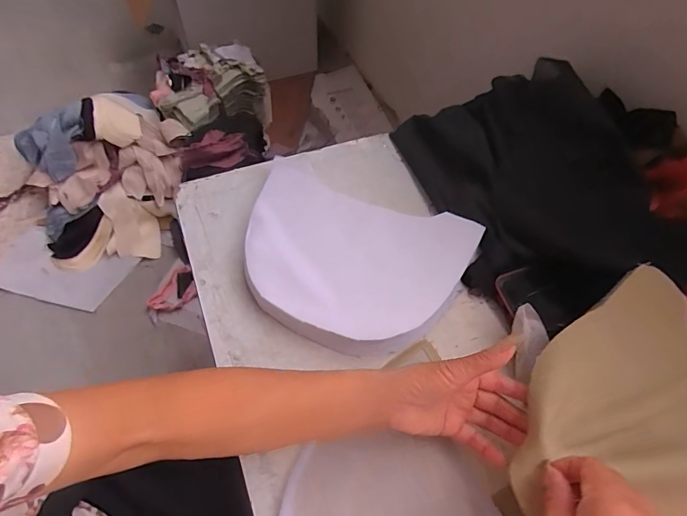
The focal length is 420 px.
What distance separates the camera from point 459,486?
0.375 metres

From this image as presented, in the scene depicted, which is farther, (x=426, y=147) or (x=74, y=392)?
(x=426, y=147)

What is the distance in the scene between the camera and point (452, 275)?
1.561 ft

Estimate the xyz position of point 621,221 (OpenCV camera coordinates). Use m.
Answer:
(0.356, -0.047, 0.525)

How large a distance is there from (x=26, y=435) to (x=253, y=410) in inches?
5.70

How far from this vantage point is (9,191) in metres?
1.047

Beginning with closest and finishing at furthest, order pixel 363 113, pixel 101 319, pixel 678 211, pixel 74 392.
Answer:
pixel 74 392, pixel 678 211, pixel 101 319, pixel 363 113

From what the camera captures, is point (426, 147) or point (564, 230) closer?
point (564, 230)

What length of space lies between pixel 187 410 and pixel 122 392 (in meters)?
0.050

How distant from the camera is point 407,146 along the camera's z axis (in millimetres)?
620

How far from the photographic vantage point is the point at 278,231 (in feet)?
1.605

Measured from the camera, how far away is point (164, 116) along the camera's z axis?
0.996m

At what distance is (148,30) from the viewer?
143.7 cm

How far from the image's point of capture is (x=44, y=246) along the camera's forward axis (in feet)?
3.223

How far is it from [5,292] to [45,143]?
0.335 m

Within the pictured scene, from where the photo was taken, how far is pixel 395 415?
0.340 metres

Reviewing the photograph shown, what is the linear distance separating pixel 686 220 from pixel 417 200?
334 mm

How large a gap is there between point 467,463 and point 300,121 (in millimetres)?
1100

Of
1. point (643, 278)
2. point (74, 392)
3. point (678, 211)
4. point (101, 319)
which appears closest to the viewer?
point (74, 392)

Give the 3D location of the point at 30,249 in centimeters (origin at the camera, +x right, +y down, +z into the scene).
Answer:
(-73.4, -1.9, 99.8)

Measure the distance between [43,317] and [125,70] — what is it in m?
0.825

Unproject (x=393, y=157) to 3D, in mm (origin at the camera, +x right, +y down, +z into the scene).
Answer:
(76, -149, 617)

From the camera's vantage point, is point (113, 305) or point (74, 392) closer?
point (74, 392)
